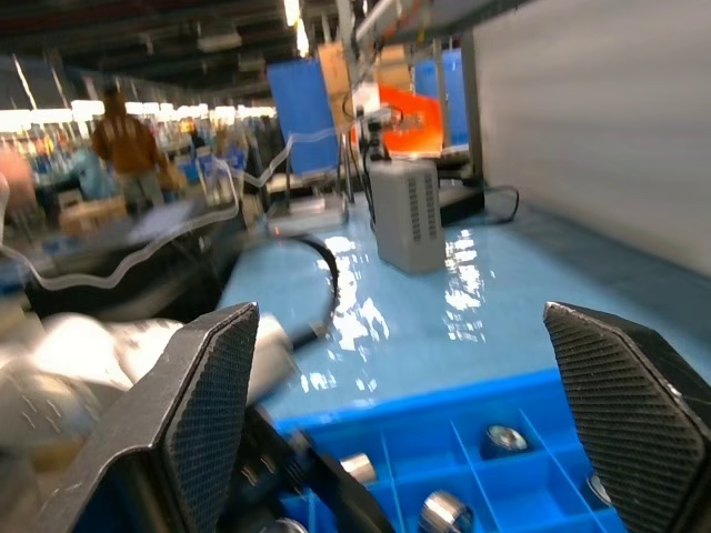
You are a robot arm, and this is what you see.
What distance separates the blue tray at pixel (523, 418) from the camera?
(A) 31.5 centimetres (B) 49.7 centimetres
=> A
Give an estimate of the distance between the roller at pixel (507, 441) and pixel (216, 418).
(A) 28.2 centimetres (B) 6.8 centimetres (C) 13.8 centimetres (D) 3.3 centimetres
=> A
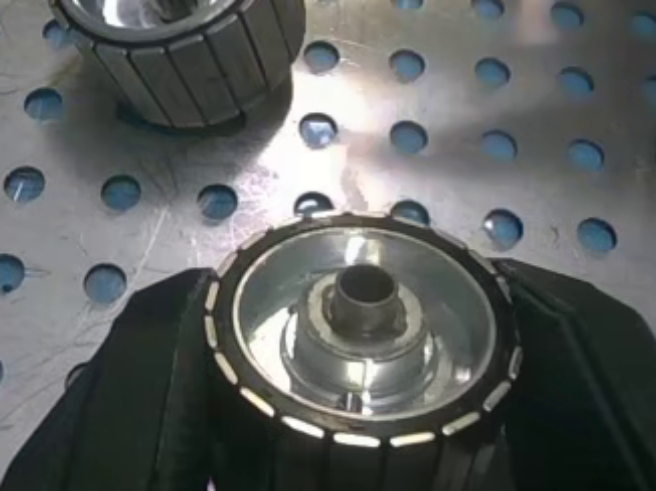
What distance separates the held roller at pixel (359, 361) from the camera?
(A) 9.0 centimetres (B) 4.8 centimetres (C) 2.6 centimetres (D) 1.4 centimetres
=> A
Give an estimate of the distance between pixel (367, 131) and pixel (278, 176).
(A) 2.9 centimetres (B) 1.7 centimetres (C) 5.1 centimetres
=> B
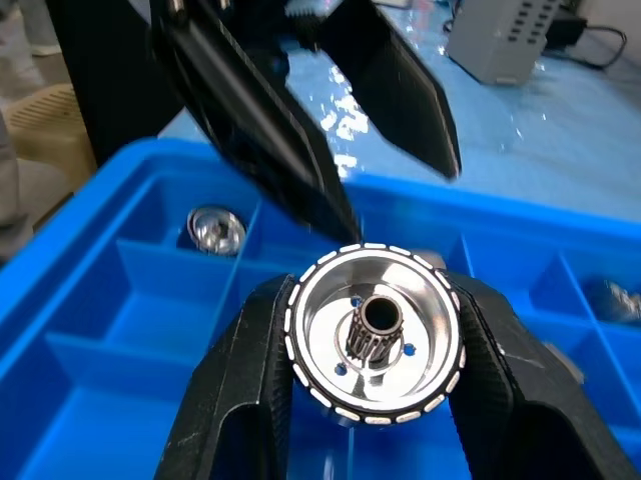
What distance separates the shiny metal roller at pixel (373, 335) from the camera?
(A) 3.4 centimetres (B) 7.2 centimetres (C) 15.5 centimetres (D) 33.3 centimetres
=> B
Give an estimate of the distance between pixel (531, 296) and the shiny metal roller at pixel (373, 335).
(A) 33.0 centimetres (B) 17.4 centimetres
=> B
